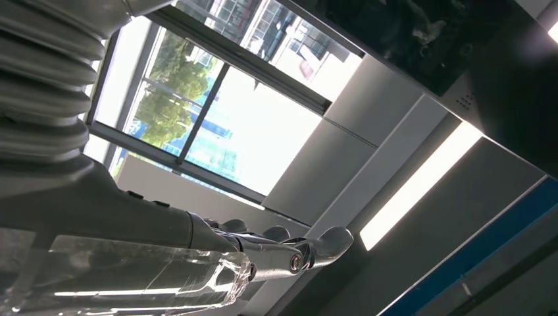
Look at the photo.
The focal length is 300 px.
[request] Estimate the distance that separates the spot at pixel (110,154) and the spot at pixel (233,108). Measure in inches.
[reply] 55.4 in
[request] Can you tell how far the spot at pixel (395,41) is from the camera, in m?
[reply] 0.409 m
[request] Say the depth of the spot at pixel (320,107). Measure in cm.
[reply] 294.0 cm
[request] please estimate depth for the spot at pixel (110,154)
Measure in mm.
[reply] 3081 mm
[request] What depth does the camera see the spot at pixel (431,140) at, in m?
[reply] 2.762 m
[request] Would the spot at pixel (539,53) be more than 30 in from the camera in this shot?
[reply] no
